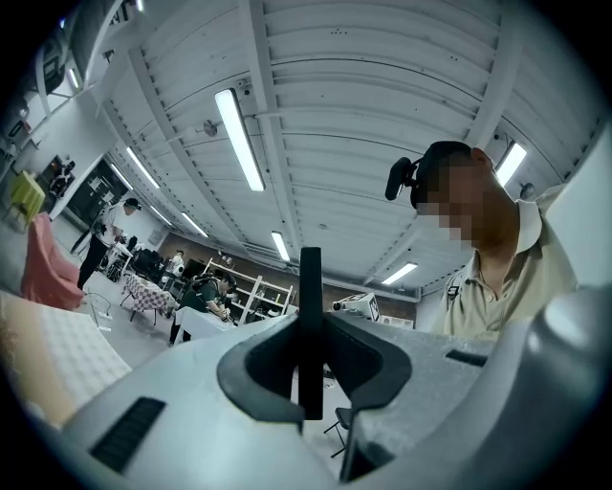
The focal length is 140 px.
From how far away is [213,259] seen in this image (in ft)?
15.36

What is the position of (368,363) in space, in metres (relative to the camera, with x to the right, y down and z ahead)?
(0.033, 0.065, 0.062)

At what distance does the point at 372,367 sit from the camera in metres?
0.06

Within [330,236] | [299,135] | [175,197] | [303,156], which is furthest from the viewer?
[175,197]

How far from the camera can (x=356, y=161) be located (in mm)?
1493

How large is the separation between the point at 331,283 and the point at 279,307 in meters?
1.70

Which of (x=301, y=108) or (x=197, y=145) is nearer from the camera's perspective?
(x=301, y=108)

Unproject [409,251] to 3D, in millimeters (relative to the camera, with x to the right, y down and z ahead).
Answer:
(2022, 152, 2526)

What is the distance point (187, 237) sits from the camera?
500.0 centimetres

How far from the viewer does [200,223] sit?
4.50 meters

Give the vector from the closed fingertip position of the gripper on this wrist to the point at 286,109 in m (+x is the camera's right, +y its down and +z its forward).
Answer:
(-0.212, -1.338, 0.975)

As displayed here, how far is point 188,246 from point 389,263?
6857 millimetres

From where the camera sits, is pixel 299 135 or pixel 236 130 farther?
pixel 299 135

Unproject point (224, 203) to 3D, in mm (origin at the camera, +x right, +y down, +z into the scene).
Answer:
(-1964, -948, 3068)

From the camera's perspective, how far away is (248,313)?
372.1cm

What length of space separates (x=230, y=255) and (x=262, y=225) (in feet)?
7.82

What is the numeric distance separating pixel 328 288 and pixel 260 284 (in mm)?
2095

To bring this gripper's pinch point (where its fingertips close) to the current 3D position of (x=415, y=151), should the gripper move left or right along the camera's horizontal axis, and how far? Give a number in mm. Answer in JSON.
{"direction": "right", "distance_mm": 1106}

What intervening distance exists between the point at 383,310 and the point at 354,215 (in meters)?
3.34

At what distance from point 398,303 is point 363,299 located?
193.06 inches

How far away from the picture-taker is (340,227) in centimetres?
259.9

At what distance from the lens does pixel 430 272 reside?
9.466 ft

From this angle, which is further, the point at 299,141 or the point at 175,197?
the point at 175,197

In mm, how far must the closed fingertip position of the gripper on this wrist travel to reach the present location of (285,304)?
4055

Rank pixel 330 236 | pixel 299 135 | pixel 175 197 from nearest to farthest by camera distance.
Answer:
pixel 299 135 < pixel 330 236 < pixel 175 197

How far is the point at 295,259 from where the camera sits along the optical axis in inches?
163.56

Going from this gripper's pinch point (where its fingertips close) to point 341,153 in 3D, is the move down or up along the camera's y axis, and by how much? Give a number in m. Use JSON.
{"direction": "up", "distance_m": 1.079}
